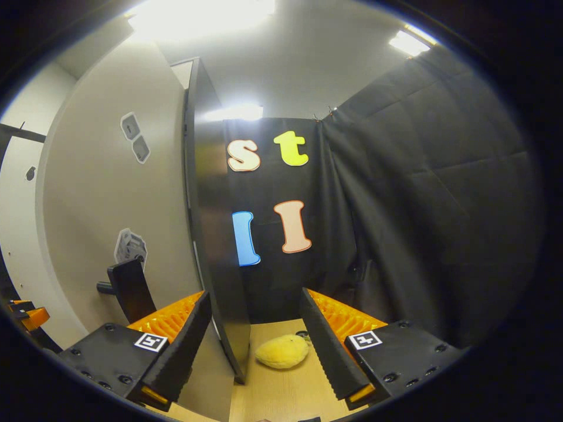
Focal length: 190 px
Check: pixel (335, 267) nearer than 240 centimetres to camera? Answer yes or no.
yes
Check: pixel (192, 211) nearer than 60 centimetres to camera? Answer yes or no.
yes
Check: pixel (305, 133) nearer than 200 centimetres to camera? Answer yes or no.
yes
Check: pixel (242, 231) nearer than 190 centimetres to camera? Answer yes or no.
yes
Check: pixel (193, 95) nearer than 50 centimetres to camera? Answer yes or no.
yes
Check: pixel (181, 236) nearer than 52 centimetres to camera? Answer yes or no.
yes
